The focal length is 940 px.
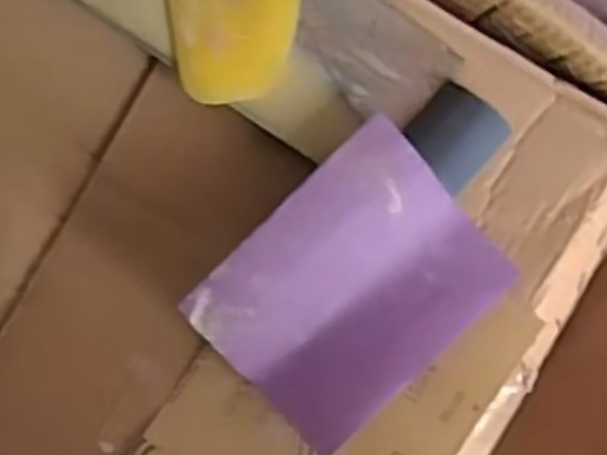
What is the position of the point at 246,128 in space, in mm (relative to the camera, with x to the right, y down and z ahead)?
(-30, -51, 489)

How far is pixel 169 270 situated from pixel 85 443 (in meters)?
0.100

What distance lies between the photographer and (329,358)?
0.471 meters

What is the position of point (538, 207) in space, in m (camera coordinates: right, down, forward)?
(0.121, -0.010, 0.490)

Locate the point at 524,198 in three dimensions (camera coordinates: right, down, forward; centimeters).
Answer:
(11.5, -1.5, 49.2)

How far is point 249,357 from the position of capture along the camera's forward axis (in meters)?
0.461

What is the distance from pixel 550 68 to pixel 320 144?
0.428ft

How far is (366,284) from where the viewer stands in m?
0.473

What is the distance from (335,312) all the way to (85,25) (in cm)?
19.4

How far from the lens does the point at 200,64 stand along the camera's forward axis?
1.527 ft

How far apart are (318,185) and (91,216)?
12.8 centimetres

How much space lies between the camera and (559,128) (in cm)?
49.4

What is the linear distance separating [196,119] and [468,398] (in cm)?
20.2

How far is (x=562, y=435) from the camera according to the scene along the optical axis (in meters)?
0.512

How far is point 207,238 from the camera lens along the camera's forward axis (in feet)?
1.642

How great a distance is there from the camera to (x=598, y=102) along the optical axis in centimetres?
49.0

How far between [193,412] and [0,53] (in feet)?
0.689

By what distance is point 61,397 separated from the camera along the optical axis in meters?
0.489
